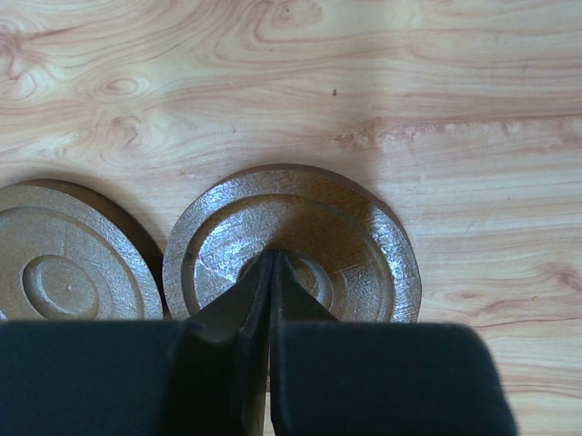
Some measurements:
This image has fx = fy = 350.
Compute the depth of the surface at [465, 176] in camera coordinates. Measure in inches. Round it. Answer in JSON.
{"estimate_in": 5}
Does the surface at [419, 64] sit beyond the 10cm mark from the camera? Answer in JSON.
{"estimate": true}
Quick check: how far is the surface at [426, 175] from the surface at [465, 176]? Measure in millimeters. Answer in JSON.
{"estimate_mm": 14}
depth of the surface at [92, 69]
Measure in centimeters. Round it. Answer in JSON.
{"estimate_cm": 14}
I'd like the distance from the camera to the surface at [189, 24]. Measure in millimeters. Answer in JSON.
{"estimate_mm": 128}
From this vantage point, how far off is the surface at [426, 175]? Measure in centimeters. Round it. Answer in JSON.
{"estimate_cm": 13}
